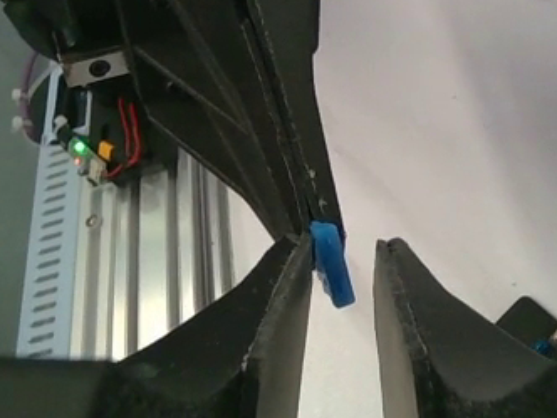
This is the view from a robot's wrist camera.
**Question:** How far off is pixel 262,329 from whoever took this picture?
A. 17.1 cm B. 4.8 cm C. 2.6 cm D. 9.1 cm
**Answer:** D

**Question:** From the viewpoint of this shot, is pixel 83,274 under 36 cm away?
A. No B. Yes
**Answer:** A

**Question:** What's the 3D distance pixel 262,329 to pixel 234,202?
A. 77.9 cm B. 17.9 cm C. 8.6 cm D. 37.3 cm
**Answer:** D

